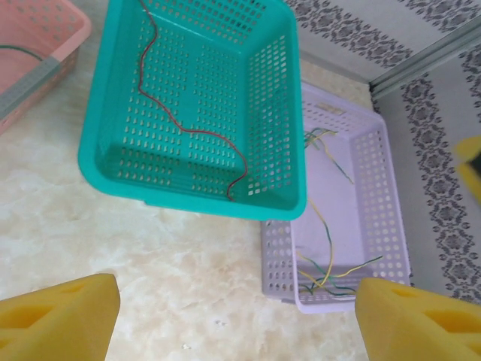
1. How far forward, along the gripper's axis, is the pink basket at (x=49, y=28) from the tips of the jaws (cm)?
about 31.4 centimetres
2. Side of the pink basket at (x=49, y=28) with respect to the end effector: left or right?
left
